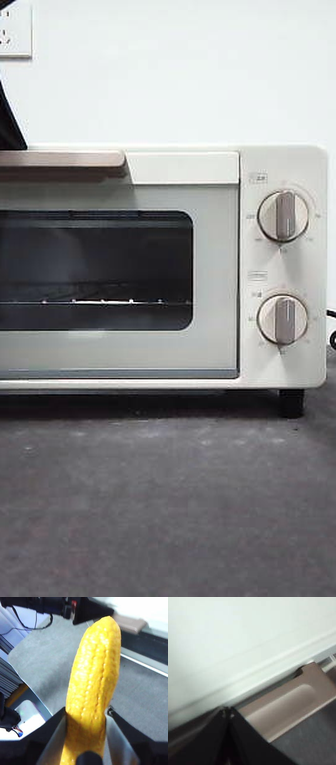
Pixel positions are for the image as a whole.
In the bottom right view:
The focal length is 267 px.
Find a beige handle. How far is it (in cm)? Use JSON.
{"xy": [294, 703], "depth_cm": 15.2}
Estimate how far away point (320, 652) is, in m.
0.167
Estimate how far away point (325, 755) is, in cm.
34.9
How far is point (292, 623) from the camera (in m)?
0.168
